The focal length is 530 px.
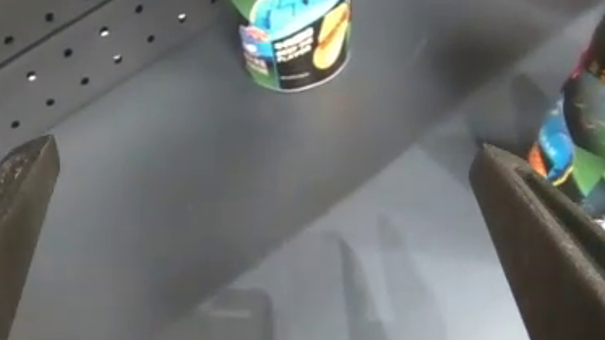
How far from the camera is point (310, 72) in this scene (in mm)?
314

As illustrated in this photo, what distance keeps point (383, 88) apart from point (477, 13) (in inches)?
3.39

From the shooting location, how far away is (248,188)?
11.62 inches

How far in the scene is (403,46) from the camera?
347mm

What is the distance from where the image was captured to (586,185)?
203mm

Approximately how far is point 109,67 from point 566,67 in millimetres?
266

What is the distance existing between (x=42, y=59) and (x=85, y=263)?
11.7 centimetres

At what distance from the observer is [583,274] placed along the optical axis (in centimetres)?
9.4

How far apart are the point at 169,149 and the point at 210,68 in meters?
0.064

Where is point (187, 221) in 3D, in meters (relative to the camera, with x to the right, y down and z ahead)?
(-0.063, 0.028, 0.286)

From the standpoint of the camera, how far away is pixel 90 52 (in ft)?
0.982

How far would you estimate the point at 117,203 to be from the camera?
295 millimetres

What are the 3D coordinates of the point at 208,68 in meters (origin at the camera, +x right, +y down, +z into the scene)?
(-0.060, -0.065, 0.340)

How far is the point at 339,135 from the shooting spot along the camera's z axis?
0.310 meters

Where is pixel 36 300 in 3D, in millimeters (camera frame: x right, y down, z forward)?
(-143, 70, 267)

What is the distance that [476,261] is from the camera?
26.3 centimetres

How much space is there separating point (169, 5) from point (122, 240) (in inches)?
5.67

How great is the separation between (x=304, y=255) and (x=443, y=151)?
0.311ft
